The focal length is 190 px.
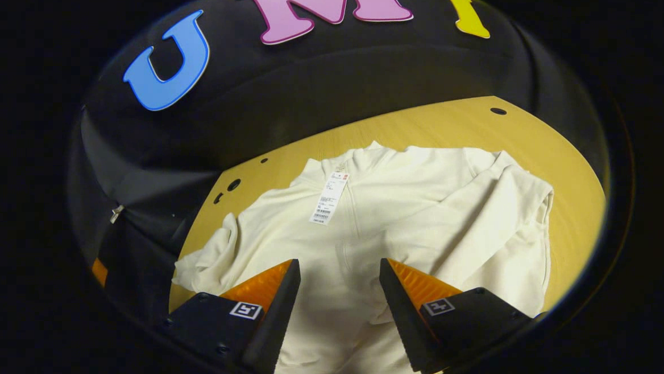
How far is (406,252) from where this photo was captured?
0.191 m

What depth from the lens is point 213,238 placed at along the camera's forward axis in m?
0.292

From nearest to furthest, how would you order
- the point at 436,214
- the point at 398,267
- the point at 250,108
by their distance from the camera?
the point at 398,267
the point at 436,214
the point at 250,108

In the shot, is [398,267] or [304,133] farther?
[304,133]

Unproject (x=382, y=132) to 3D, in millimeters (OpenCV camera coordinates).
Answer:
(128, -155, 429)

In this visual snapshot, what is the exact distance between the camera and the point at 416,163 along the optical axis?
11.53 inches

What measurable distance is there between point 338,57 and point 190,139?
51.0cm

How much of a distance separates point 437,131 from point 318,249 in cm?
38.8

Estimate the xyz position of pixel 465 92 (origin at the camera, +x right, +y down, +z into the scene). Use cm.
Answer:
(45.7, -36.5, 41.2)

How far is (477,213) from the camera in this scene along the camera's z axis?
0.179 m

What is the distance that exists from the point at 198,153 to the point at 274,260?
0.498 metres

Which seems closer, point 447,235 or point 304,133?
point 447,235

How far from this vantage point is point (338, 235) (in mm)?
254

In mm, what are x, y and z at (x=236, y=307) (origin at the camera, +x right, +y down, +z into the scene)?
(-49, 70, 63)

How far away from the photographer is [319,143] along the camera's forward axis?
491 mm

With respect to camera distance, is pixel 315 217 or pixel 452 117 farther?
pixel 452 117

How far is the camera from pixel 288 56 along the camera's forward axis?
0.990 feet

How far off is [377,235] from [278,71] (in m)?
0.434

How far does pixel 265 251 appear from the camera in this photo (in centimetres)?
27.2

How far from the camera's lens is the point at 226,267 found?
0.802 feet

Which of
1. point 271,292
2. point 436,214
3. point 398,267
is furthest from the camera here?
point 436,214

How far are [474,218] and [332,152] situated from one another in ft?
1.128

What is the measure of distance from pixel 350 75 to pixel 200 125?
1.490 feet
